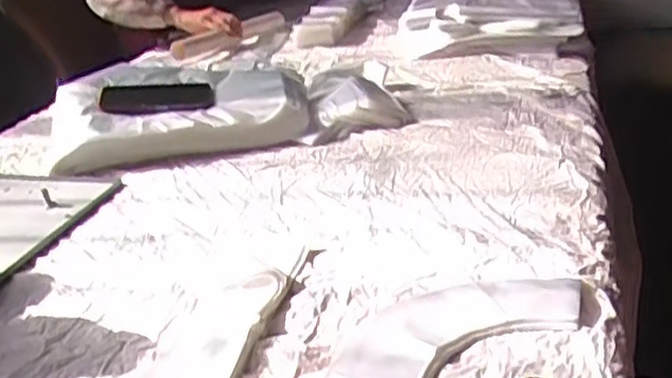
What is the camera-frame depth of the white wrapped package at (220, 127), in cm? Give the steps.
Edge pixels: (51, 127), (305, 88)
Actual size parallel to the image plane ≈ 39.1 cm
Size in the image = √((305 − 51)² + (127 − 88)²) = 257 px
Focal length ≈ 700 px
Depth = focal length × actual size / size in the image = 700 × 39.1 / 257 = 106.5 cm
